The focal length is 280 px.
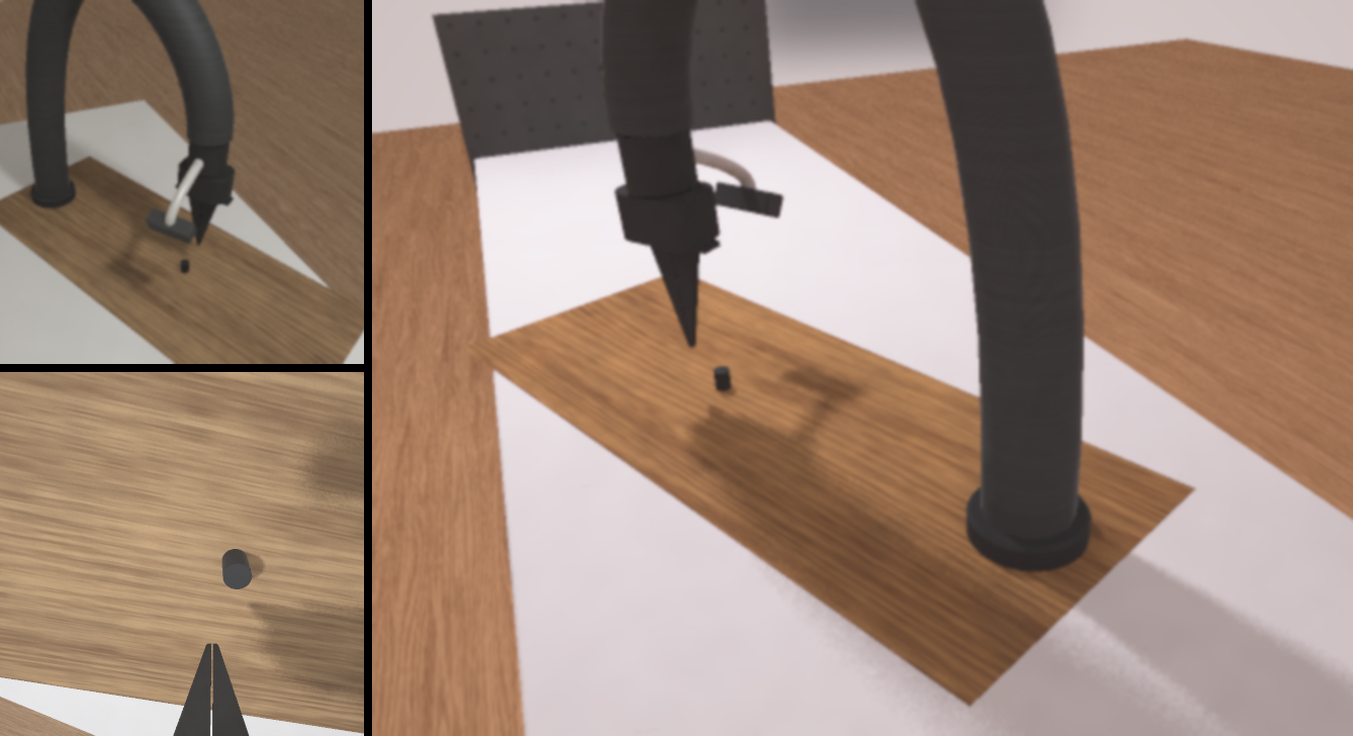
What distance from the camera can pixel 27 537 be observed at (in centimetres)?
17.3

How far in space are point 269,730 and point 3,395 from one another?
0.289m

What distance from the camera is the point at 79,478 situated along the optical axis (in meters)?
0.154

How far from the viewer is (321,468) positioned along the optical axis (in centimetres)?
13.8

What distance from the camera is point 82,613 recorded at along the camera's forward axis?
0.192m

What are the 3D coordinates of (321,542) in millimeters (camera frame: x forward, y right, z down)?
(154, 82, -7)

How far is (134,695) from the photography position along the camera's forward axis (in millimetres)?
221

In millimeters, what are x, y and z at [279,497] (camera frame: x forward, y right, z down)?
(146, 54, -31)

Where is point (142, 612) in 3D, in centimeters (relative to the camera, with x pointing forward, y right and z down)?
(18.7, -2.5, 3.9)

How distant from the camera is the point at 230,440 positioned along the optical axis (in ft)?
0.451

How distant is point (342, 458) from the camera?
0.135 m

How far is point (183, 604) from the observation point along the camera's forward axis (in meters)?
0.181

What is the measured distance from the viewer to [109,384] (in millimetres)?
134
